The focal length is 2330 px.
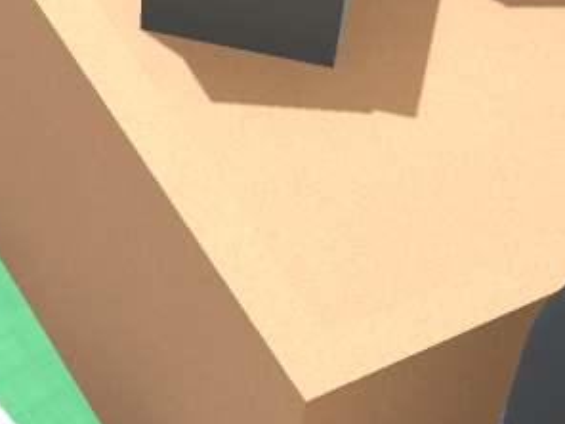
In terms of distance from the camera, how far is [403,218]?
0.637 metres

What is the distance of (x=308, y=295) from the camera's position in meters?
0.618

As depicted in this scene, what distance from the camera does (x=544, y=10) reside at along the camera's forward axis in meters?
0.690

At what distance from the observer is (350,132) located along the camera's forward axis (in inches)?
25.75

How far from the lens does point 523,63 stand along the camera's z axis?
0.676 metres
